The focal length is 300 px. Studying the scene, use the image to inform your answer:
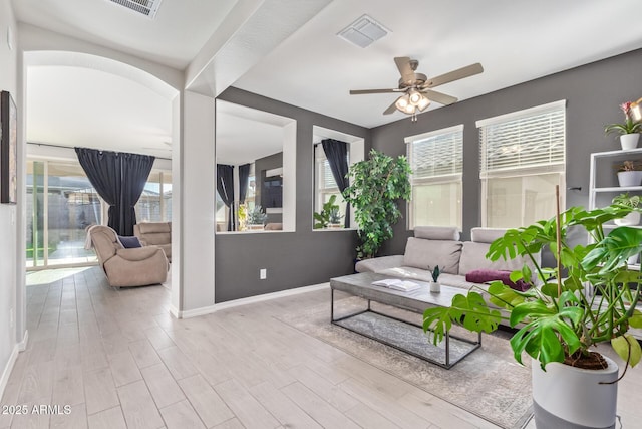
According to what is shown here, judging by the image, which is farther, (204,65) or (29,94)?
(29,94)

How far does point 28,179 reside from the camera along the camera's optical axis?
20.7 ft

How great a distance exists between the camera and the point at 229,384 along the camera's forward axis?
2043 mm

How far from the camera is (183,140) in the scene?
11.0 ft

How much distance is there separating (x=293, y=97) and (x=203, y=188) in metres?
1.70

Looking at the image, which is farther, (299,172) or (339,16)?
(299,172)

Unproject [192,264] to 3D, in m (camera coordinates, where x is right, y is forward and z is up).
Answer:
(-1.45, 3.42, -0.56)

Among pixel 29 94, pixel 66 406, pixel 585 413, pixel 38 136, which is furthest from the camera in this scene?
pixel 38 136

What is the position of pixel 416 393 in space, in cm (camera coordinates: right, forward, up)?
(61, 193, -113)

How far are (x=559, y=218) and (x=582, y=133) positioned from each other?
305 centimetres

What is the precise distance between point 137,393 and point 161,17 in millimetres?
2765

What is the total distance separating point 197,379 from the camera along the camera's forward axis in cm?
211

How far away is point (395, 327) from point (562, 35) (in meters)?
2.99

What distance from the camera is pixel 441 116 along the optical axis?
436cm

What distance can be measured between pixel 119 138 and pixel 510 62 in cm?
666

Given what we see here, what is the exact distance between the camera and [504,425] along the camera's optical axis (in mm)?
1629

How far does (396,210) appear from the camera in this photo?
183 inches

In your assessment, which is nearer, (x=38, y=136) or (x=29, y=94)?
(x=29, y=94)

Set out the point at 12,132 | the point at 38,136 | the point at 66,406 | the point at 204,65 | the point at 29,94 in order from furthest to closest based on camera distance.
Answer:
1. the point at 38,136
2. the point at 29,94
3. the point at 204,65
4. the point at 12,132
5. the point at 66,406

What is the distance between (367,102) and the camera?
13.8 feet

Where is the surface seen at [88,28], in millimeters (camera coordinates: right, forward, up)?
(-1960, 2570, 1566)

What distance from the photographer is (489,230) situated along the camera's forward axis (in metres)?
3.65

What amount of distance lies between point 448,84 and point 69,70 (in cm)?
432
